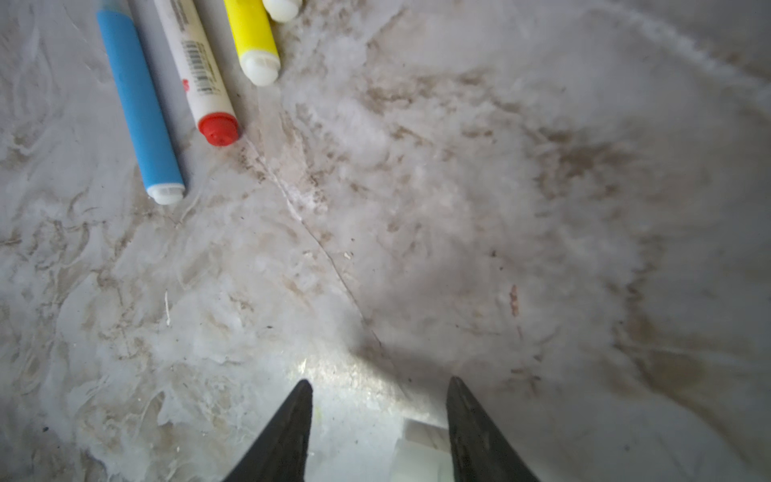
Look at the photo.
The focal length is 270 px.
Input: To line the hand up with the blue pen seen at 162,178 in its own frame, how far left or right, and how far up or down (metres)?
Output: left by 0.104 metres / up by 0.053 metres
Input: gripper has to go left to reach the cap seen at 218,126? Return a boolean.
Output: true
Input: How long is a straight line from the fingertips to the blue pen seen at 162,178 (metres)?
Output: 0.136 metres
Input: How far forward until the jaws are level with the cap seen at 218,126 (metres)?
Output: 0.062 metres
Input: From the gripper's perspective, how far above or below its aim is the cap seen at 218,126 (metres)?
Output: up by 0.076 metres
